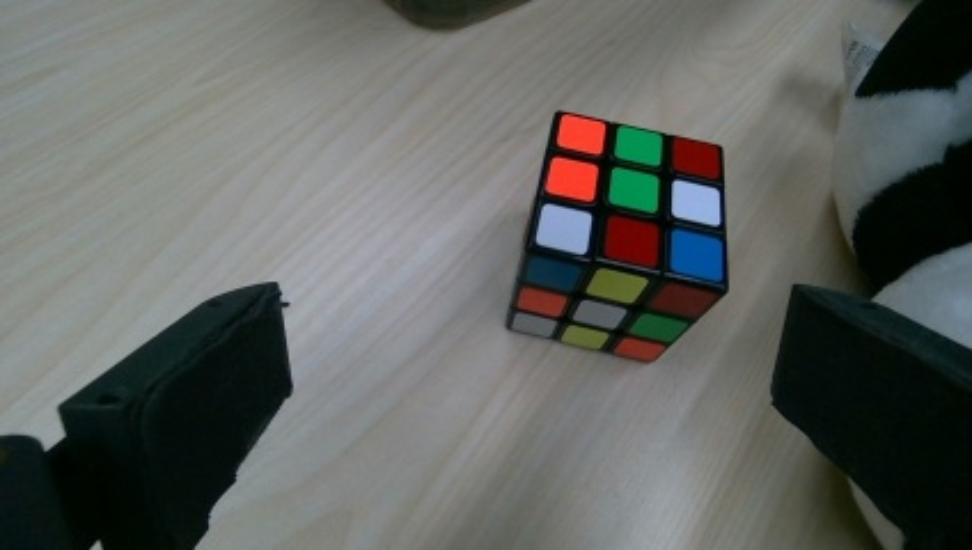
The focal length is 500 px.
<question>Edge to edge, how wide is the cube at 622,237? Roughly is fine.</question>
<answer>approximately 6 centimetres</answer>
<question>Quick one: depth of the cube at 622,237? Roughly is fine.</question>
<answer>approximately 14 centimetres</answer>
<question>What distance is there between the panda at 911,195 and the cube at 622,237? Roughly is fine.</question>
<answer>approximately 10 centimetres</answer>
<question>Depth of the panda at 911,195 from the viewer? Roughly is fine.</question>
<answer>approximately 15 centimetres</answer>
